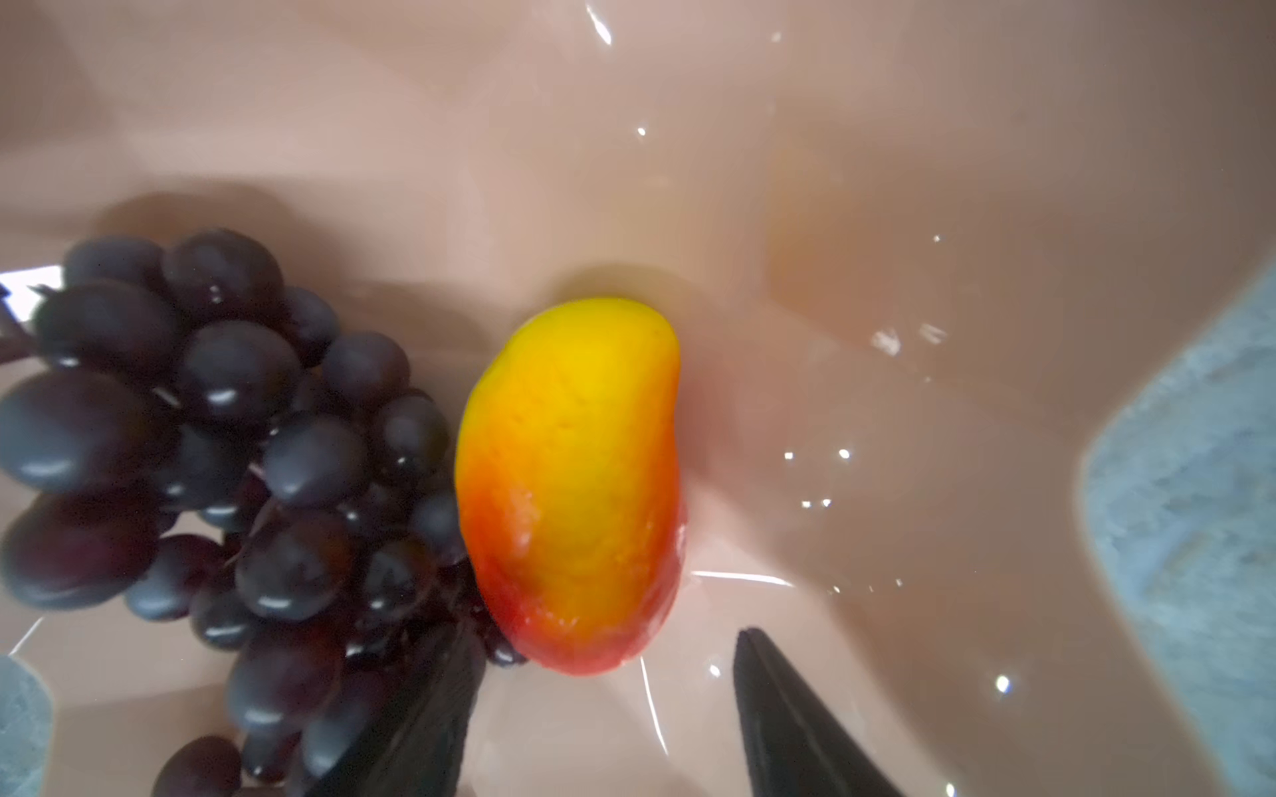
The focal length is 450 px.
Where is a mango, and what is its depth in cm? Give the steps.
Pixel: (569, 493)
Endpoints: (564, 304), (574, 674)
Size in the image = √((574 − 564)² + (674 − 304)²) = 370 px
Actual size ≈ 7.2 cm
Distance from the camera = focal length × actual size / size in the image = 450 × 7.2 / 370 = 8.8 cm
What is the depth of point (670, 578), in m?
0.094
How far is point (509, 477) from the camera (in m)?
0.083
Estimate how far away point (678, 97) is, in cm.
7.1
